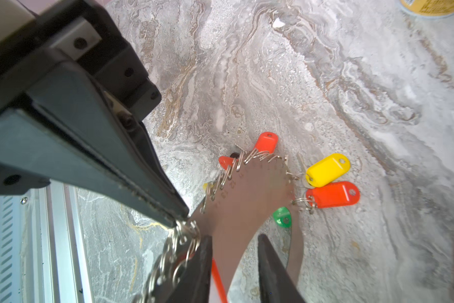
Prompt: Swiping the yellow tag at (332, 167) toward the gripper: left or right, from the camera's view?
Response: left

Prompt: To push the yellow tag at (332, 167) off the farther of the photo's left and right edges, which side of it do I poke, left or right?
Response: right

Prompt: Looking at a transparency of this image from the side where it reads correctly, is the red-tagged key at (337, 194) to the right or left?
Response: right

